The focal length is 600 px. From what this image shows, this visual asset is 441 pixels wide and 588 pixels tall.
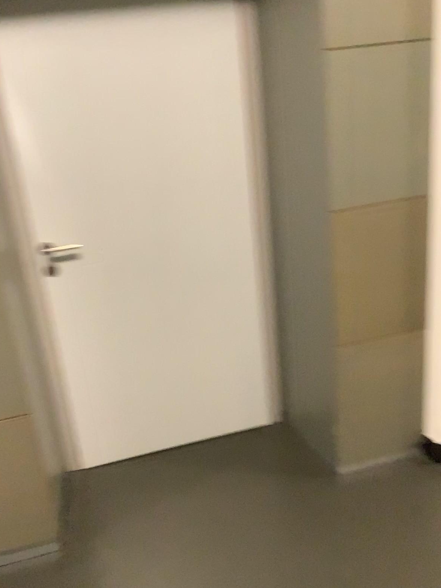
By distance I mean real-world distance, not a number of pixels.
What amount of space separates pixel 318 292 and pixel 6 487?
129 centimetres

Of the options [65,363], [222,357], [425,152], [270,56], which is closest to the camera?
[425,152]

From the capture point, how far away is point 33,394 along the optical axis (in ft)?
6.75

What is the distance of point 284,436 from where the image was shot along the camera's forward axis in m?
2.70

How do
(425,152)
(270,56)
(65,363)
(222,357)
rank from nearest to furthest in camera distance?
1. (425,152)
2. (270,56)
3. (65,363)
4. (222,357)

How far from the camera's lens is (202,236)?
2.47m

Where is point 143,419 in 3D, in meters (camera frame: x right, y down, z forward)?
(-0.34, 0.56, 2.65)

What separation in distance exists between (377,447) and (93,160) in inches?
62.2

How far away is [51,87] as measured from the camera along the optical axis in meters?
2.15

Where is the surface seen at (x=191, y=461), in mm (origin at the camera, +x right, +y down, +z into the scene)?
(-126, 735, 2599)

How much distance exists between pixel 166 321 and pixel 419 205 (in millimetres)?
1110

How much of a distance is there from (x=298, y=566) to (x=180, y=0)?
6.60 ft

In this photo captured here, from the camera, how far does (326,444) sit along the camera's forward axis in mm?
2438

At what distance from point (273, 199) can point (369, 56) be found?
684 millimetres

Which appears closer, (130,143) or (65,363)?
(130,143)

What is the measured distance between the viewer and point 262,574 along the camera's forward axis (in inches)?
76.8

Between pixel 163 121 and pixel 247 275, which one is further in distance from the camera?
pixel 247 275

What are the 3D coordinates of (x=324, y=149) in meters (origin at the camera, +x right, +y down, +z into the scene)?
(0.36, -0.51, 2.12)

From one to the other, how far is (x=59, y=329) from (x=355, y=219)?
1.24 metres

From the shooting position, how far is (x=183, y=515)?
2257 mm

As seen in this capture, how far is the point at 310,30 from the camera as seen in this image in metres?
2.12

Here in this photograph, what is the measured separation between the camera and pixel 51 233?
2292mm

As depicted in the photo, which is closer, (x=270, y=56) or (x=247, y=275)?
(x=270, y=56)
